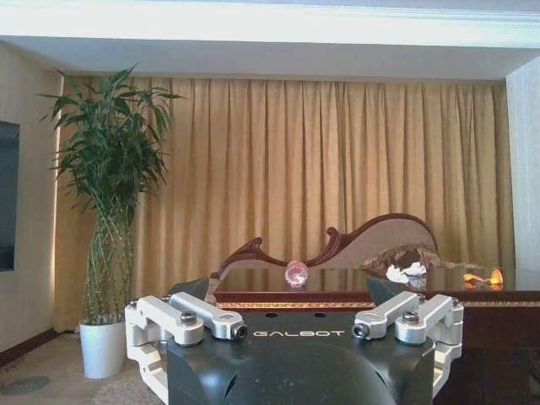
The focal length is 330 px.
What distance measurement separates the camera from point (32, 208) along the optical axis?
2610 millimetres

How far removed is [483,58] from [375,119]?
0.937m

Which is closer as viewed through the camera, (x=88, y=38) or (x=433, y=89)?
(x=88, y=38)

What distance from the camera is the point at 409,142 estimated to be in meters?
3.131

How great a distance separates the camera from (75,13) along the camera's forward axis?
2245mm

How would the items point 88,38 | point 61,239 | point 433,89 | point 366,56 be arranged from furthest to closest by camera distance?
point 433,89
point 61,239
point 366,56
point 88,38

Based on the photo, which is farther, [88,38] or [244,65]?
[244,65]

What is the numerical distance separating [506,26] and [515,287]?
2.279m

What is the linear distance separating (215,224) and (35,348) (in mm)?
1710

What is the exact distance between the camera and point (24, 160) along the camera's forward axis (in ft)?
8.240

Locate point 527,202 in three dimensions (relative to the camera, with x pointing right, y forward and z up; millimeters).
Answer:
(1972, 2539, 34)

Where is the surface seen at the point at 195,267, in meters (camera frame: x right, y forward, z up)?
(-0.685, 2.973, -0.549)

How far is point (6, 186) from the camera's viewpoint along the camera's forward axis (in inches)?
81.53

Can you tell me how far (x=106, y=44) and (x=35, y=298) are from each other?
2051 mm

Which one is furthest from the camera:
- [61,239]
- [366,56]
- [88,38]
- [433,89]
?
[433,89]

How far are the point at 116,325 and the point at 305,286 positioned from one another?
1772mm

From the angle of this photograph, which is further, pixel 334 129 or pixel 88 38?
pixel 334 129

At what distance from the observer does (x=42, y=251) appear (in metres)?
2.727

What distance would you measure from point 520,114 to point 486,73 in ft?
1.494

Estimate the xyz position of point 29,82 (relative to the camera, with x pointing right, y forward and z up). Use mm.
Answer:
(-1883, 2553, 965)

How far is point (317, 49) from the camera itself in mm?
2408

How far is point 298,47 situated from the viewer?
2380mm

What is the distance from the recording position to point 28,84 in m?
2.554
